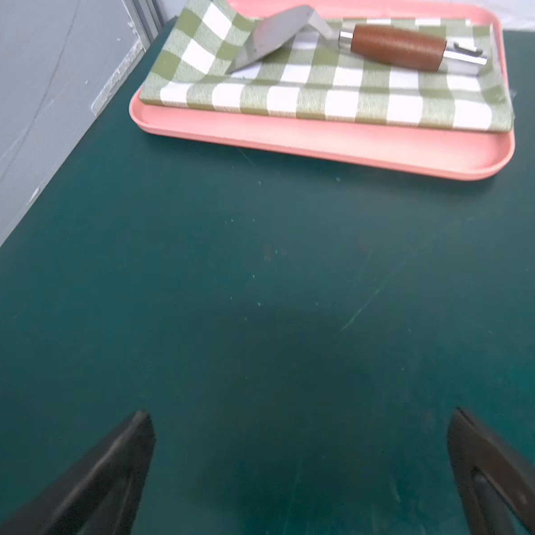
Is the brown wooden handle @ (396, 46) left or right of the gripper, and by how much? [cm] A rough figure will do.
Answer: Right by 8 centimetres
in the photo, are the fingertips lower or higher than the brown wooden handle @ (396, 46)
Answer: Lower
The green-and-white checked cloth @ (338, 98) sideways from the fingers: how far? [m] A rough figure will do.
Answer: Right by 0.03 metres
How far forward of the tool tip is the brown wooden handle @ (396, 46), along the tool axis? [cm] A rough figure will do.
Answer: 24 centimetres
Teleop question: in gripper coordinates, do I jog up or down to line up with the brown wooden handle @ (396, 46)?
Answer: Up
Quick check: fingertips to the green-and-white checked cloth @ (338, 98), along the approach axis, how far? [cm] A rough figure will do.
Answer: 19 centimetres
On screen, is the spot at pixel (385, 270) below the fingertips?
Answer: No
